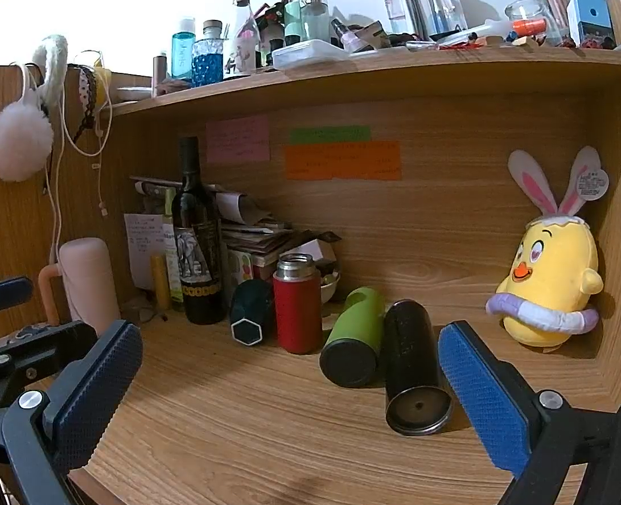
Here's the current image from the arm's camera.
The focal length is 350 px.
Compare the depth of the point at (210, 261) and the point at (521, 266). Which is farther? The point at (210, 261)
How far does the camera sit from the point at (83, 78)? Approximately 0.441m
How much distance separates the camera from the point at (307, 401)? Approximately 0.365m
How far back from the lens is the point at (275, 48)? Approximately 0.444m
